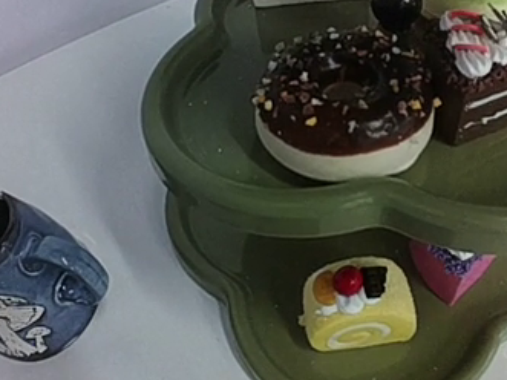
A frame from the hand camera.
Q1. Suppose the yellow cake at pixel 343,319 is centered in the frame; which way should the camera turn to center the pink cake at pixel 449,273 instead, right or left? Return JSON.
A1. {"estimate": "right"}

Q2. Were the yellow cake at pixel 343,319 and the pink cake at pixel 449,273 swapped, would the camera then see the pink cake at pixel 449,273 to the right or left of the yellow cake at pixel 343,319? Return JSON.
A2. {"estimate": "left"}

